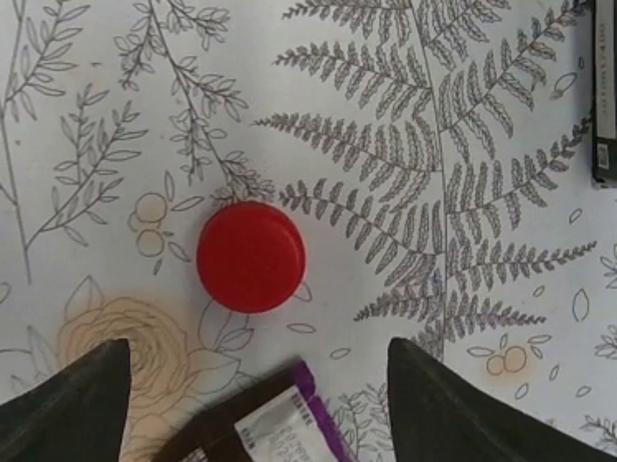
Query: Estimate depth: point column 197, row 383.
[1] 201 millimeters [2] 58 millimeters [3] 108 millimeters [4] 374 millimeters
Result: [1] 201 millimeters
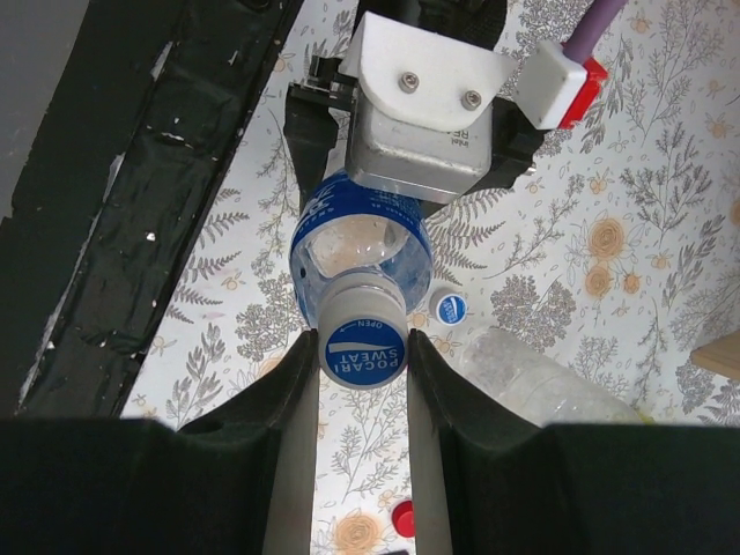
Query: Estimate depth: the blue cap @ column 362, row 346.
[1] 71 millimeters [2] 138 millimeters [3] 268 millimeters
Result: [2] 138 millimeters
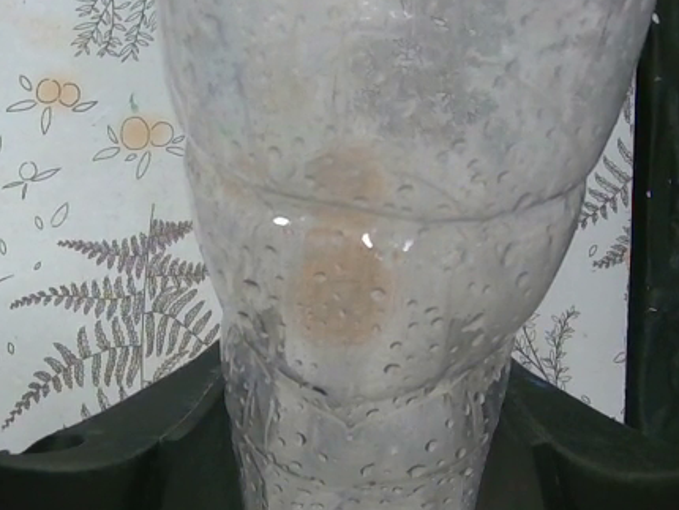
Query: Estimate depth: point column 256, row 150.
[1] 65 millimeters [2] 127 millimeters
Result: [1] 65 millimeters
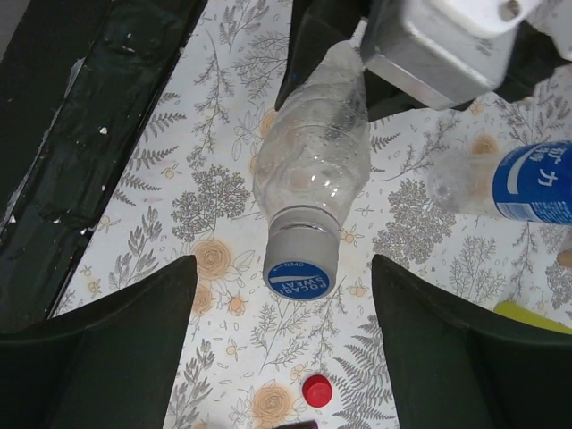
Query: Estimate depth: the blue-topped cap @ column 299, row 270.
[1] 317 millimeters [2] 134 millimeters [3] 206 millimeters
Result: [2] 134 millimeters
